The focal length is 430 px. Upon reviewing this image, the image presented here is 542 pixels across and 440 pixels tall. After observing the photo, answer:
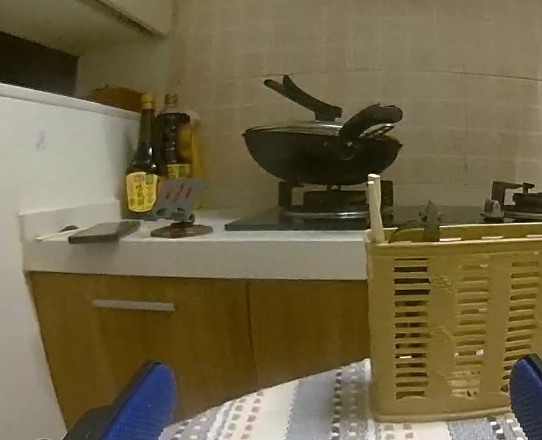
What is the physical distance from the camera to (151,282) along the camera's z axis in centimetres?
58.8

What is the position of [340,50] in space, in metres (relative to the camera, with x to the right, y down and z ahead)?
(0.172, -0.455, 1.066)

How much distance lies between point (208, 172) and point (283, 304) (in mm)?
696

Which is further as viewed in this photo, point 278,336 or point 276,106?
point 276,106

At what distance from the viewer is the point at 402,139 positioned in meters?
1.053

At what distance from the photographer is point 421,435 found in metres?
0.276

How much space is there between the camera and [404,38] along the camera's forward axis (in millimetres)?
1024

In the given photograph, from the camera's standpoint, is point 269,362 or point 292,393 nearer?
point 292,393

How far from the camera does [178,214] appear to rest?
582 mm

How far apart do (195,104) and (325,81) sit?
36.6 centimetres

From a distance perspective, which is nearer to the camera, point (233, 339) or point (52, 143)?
point (233, 339)

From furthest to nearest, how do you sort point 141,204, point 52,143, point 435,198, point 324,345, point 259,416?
point 435,198, point 141,204, point 52,143, point 324,345, point 259,416

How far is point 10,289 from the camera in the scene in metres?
0.602

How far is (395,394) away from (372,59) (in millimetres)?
954

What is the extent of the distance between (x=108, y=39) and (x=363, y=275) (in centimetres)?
102.2

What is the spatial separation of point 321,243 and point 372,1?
0.836 m

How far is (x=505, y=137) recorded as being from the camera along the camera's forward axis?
0.988 meters

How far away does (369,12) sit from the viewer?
3.402 feet

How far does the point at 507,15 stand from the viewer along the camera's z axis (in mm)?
948

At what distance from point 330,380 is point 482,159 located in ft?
2.810

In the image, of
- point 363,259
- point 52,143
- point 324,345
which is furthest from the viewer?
point 52,143

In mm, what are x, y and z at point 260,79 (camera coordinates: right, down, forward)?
(-38, -382, 1122)

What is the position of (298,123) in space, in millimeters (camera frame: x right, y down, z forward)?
(44, -163, 712)
